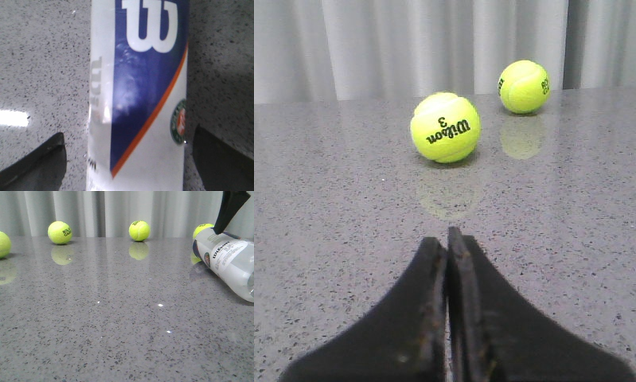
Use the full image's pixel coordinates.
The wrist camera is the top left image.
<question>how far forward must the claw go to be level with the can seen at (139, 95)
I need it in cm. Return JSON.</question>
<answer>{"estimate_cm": 1.2}</answer>
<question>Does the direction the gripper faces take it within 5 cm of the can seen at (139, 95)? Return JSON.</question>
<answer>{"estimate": true}</answer>
